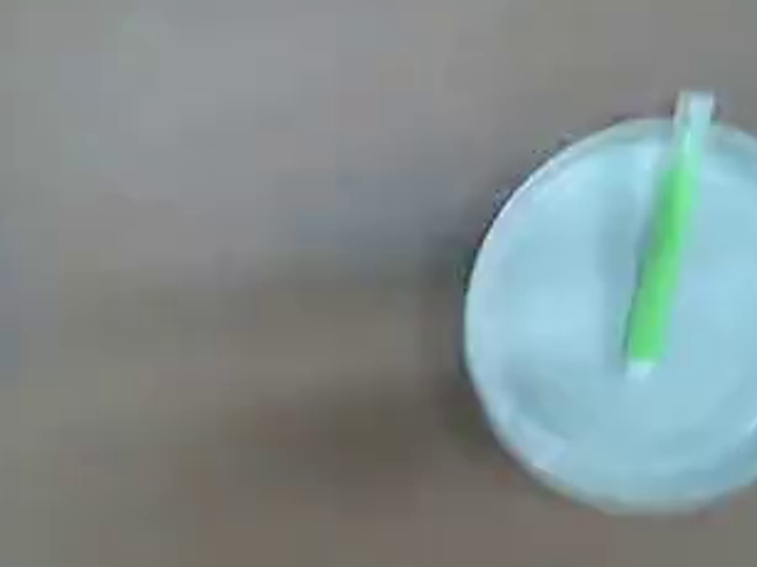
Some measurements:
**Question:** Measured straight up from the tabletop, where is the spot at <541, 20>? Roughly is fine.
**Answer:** It's 0 inches up.

